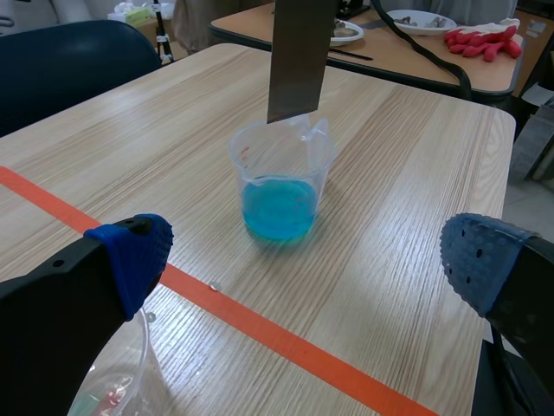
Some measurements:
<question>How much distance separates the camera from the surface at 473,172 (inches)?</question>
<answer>17.0 inches</answer>
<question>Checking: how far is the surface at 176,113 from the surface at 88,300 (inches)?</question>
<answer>19.5 inches</answer>
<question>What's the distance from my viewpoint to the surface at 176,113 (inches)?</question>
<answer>20.7 inches</answer>
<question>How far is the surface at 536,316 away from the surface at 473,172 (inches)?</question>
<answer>16.2 inches</answer>
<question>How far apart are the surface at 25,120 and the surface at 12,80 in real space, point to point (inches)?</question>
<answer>2.4 inches</answer>
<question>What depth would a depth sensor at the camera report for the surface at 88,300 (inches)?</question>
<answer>3.0 inches</answer>
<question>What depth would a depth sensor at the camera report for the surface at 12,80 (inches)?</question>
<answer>20.7 inches</answer>
